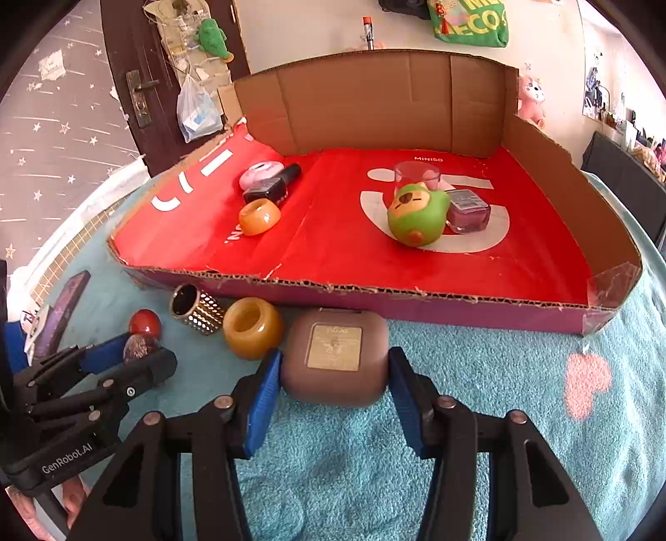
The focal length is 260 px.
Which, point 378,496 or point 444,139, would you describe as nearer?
point 378,496

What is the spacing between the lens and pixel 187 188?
9.15 inches

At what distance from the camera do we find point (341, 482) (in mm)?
89

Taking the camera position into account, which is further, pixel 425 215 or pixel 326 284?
pixel 425 215

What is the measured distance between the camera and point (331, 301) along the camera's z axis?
0.12 m

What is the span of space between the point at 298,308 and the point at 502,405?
0.13m

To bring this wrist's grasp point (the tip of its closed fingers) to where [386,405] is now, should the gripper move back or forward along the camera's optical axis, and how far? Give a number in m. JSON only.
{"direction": "back", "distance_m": 0.019}

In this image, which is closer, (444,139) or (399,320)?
(399,320)

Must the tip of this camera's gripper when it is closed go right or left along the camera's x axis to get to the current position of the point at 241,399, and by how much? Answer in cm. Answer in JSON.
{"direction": "left", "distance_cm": 3.3}

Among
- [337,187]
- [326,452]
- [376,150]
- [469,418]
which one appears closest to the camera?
[469,418]

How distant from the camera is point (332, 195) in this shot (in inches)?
8.95

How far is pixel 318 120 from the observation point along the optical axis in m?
0.28

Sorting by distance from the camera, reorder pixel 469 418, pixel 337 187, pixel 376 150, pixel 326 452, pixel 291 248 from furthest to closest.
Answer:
pixel 376 150
pixel 337 187
pixel 291 248
pixel 326 452
pixel 469 418

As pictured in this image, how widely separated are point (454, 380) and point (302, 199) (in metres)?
0.20

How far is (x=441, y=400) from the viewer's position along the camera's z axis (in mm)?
76

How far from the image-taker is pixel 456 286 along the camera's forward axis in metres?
0.14

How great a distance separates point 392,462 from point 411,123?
0.33m

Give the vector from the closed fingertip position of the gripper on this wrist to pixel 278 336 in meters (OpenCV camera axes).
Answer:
(-0.032, -0.010, 0.009)

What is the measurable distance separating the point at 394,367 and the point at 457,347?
0.148 ft

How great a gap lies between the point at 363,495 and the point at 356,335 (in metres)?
0.07

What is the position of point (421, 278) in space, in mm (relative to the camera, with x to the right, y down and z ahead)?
(54, -7, 152)

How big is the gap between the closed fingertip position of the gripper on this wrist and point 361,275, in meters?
0.06

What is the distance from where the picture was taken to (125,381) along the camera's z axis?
93 millimetres

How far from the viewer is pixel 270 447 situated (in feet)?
0.34

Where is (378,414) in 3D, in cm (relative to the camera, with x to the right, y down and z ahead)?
(2.1, 5.9, 10.8)

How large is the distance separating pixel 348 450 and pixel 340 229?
0.493ft

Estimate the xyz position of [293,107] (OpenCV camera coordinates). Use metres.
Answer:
(-0.053, -0.239, 0.271)
